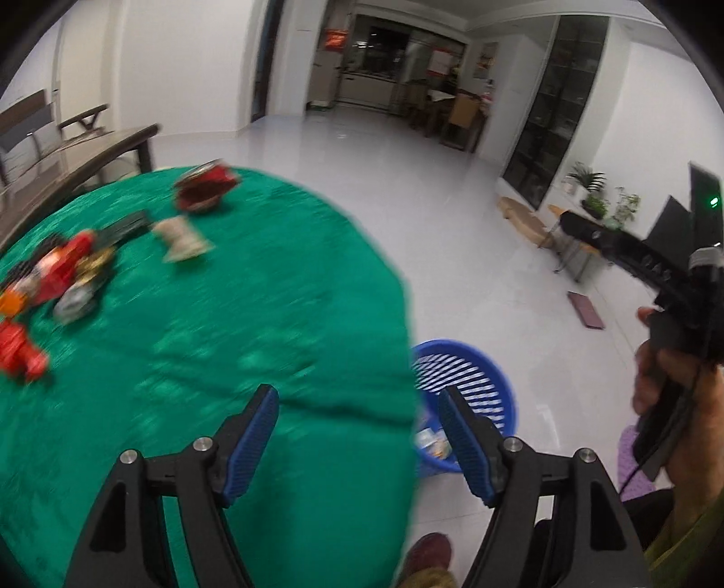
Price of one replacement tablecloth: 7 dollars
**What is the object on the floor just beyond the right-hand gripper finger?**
It is a round blue plastic basket with slotted sides.

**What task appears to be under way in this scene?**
Small items appear to be being cleared from the table into a container.

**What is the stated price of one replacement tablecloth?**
The stated price is 7 dollars.

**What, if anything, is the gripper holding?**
Nothing; its jaws are open and empty.

**Is the point at x=181, y=238 more than 0.1 m from where the picture was taken?**
Yes.

**How far back from the lens is the surface at x=232, y=290?**
0.211 m.

**Along the viewing direction, how far away is the point at x=204, y=190?**
0.262 m.

